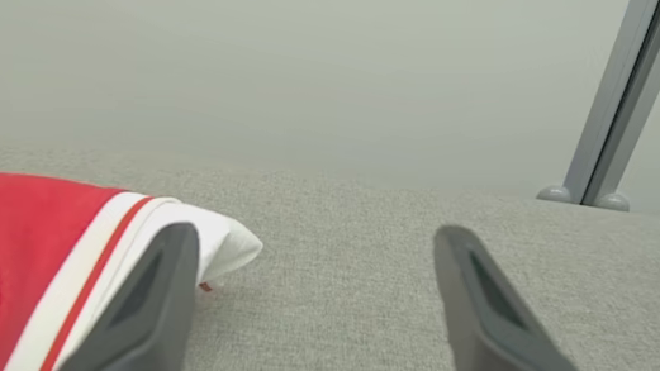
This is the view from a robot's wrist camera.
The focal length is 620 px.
1. What's the distance from my viewpoint to the surface at <593, 6> (cm)? Answer in JSON.
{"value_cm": 63.7}
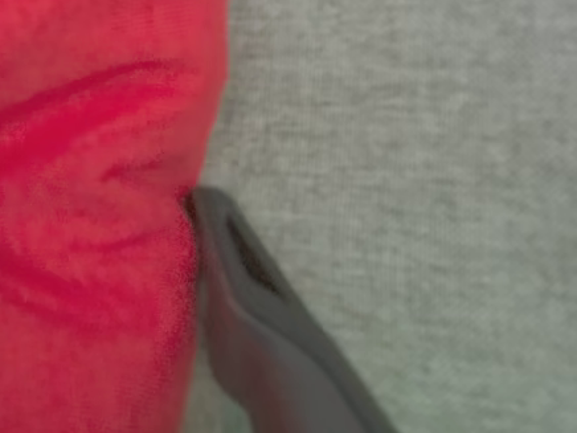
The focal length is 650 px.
2. What's the distance from my viewpoint to the surface at <336, 256> (cm)? Answer in JSON.
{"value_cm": 9.7}
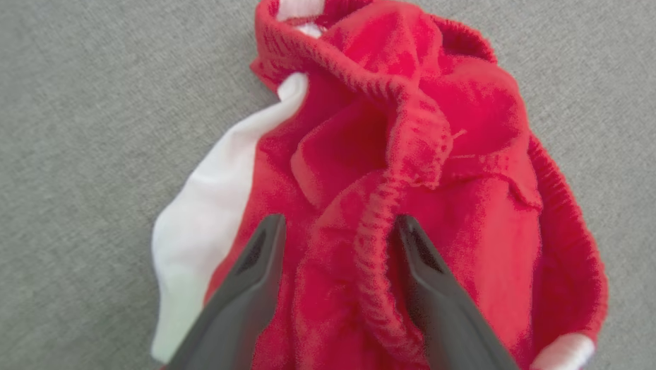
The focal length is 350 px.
3. What's the distance from my viewpoint to the crumpled red shorts seen at <485, 240> (cm)? Answer in JSON.
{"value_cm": 9.9}
